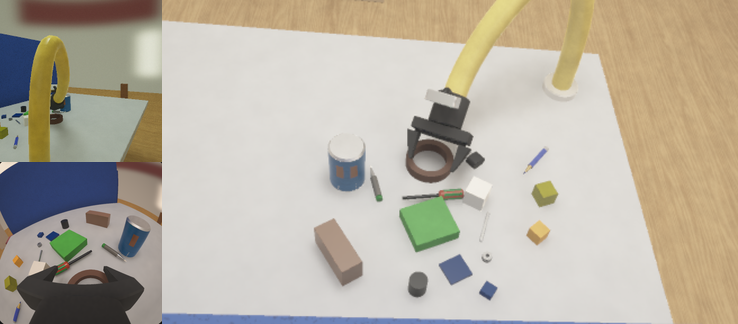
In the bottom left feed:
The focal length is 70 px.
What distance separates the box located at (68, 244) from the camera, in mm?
210
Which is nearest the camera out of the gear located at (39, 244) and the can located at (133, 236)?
can
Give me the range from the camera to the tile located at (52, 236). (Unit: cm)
28.9
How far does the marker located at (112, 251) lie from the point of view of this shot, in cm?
19.3
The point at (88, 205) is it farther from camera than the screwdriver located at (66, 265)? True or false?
true
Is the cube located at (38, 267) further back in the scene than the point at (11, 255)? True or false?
false
